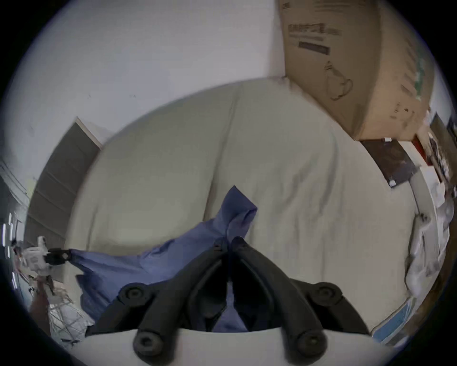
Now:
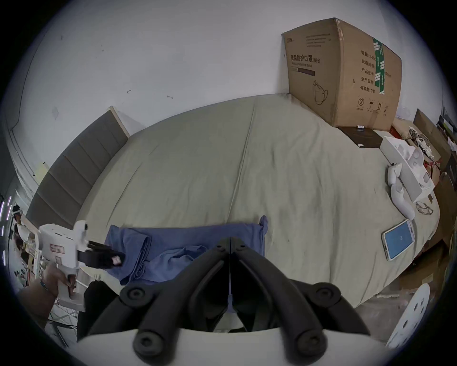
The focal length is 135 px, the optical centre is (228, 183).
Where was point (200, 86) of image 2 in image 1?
[165, 77]
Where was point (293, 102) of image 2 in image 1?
[292, 90]
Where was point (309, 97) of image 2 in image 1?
[316, 84]
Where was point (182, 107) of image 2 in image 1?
[148, 106]
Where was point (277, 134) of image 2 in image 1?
[262, 166]
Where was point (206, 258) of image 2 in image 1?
on the gripper
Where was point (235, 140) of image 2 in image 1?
[191, 181]
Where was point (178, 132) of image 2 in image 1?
[134, 151]
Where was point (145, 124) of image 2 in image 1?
[114, 130]
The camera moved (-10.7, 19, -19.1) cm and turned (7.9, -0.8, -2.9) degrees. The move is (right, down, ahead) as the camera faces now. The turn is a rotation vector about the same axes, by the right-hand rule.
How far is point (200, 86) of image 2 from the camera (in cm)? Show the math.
In image 1: (165, 77)
Lens distortion: too large to triangulate
Depth by eye ≈ 82.4 cm
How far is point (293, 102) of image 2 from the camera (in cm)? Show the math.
In image 1: (292, 90)
Lens distortion: too large to triangulate
Depth by eye ≈ 67.8 cm
